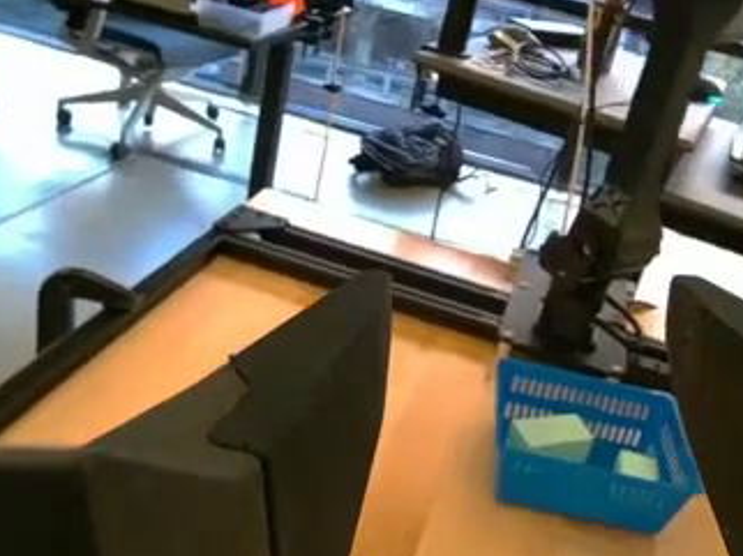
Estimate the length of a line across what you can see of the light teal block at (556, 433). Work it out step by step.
True size ≈ 6.5 cm
Edge pixels: (510, 423), (591, 442)
Apparent size = √((591 - 510)² + (442 - 423)²) = 83 px
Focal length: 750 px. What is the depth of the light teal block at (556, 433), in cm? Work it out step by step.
Distance = focal length × true size / apparent size = 750 × 6.5 / 83 = 58.7 cm
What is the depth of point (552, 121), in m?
1.14
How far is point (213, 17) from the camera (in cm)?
190.6
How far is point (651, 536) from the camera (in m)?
0.55
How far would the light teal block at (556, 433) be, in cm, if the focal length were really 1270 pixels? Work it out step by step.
Distance = focal length × true size / apparent size = 1270 × 6.5 / 83 = 99.5 cm
